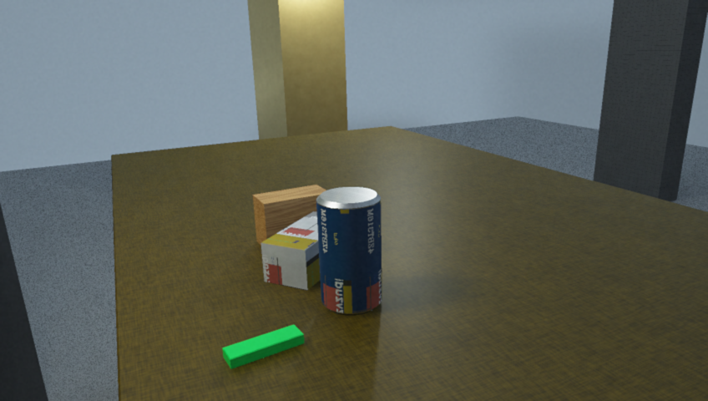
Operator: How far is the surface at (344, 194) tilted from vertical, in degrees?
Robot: 90
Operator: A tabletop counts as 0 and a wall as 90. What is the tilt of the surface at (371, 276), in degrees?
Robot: 90
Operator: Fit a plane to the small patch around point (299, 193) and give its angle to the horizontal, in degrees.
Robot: 1
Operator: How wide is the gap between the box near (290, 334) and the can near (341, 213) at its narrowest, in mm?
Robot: 50
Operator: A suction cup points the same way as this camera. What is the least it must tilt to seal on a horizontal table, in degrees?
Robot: 73
